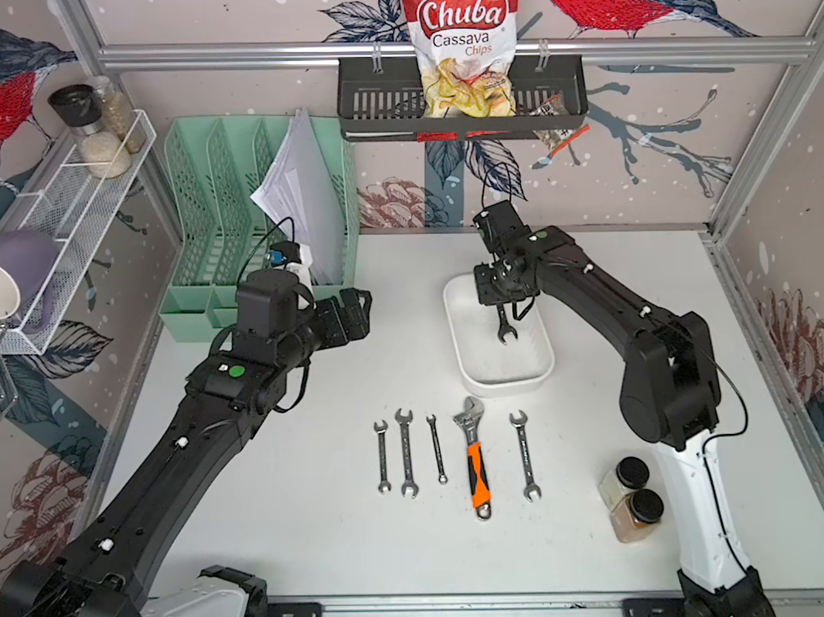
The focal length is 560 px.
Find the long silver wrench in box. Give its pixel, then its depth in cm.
(532, 488), 87.1 cm
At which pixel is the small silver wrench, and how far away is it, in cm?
(384, 487), 87.5 cm
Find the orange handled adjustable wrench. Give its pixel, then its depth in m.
(481, 501), 0.858 m
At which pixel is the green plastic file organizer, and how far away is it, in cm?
(215, 167), 104.3 cm
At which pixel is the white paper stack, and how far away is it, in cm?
(303, 185), 95.6 cm
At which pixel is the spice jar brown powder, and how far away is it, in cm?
(635, 515), 75.5 cm
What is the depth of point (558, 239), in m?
0.76
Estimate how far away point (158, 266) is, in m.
1.19
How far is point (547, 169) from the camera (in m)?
1.19
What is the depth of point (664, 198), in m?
1.24
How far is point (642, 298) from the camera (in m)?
0.65
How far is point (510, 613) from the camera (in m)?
0.77
